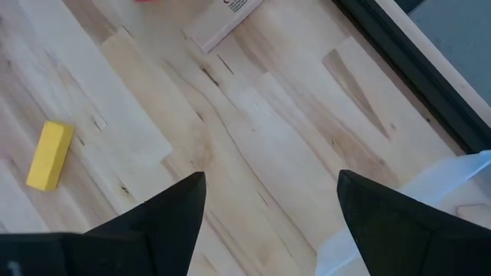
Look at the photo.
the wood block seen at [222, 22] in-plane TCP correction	left by 3.8 centimetres / up by 7.9 centimetres
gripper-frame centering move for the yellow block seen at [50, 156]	left by 22.8 centimetres / down by 5.6 centimetres
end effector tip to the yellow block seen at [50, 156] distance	27.9 centimetres
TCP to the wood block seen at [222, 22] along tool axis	18.7 centimetres
